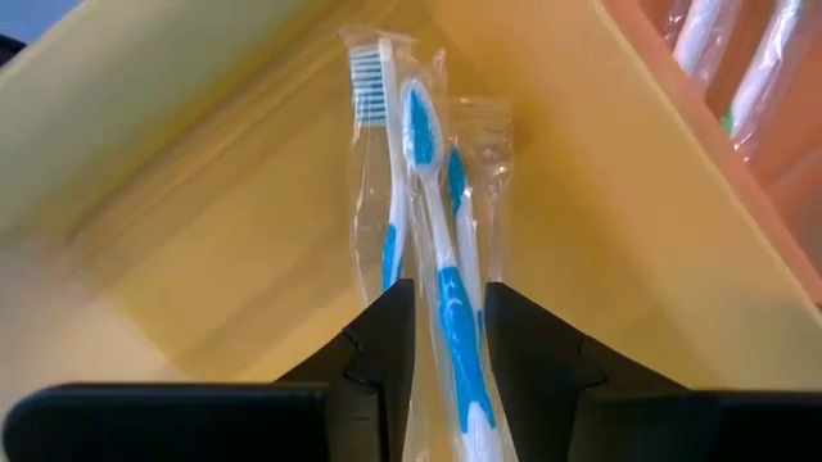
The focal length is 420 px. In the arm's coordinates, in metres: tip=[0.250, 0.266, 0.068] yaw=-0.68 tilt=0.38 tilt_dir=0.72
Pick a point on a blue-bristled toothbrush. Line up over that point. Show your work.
Blue-bristled toothbrush: at (420, 122)
Going straight down, the gripper lands at: (437, 293)
Gap right in the picture ≈ -0.006 m
Gap up in the picture ≈ 0.055 m
Picture right, in the arm's axes = (cos(yaw), sin(yaw)) = (cos(-0.68), sin(-0.68)) = (0.778, -0.629)
Picture up, in the arm's axes = (-sin(yaw), cos(yaw)) = (0.629, 0.778)
Move = gap right × picture right + gap up × picture up = -0.006 × (0.778, -0.629) + 0.055 × (0.629, 0.778) = (0.030, 0.047) m
New position = tip + move = (0.250, 0.266) + (0.030, 0.047) = (0.280, 0.313) m
Distance to move = √(0.030² + 0.047²) = 0.056 m
Lined up before the move (within 0.02 m)? 0.056 ≥ 0.02, so no
